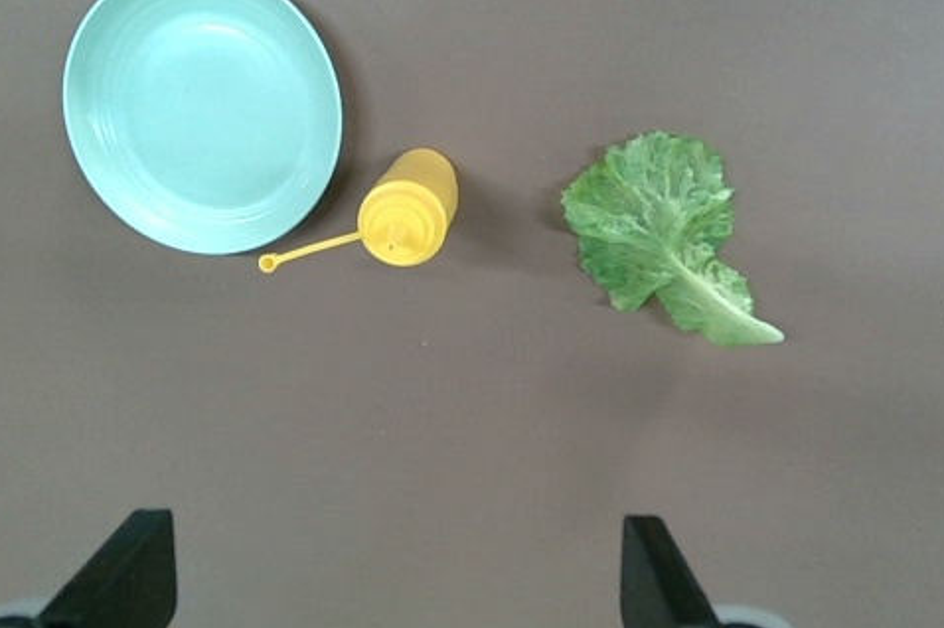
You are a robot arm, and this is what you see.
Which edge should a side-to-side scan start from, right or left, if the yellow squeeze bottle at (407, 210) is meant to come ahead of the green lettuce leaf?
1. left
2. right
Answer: 1
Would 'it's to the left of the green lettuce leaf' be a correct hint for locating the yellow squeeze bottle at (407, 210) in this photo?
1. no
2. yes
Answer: 2
